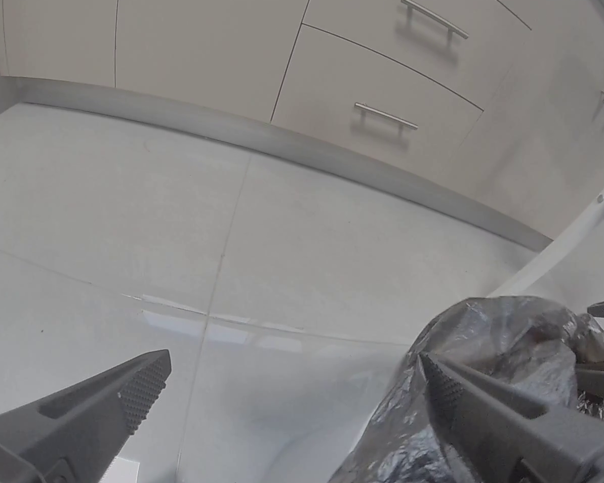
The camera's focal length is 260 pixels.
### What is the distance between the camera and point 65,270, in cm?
29.5 centimetres.

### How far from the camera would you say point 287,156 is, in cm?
68.0 centimetres.

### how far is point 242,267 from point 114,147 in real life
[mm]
424 millimetres.

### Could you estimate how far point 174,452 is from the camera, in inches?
8.8 inches.

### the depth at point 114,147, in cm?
49.1 centimetres.

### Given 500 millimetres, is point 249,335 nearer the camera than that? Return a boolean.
True

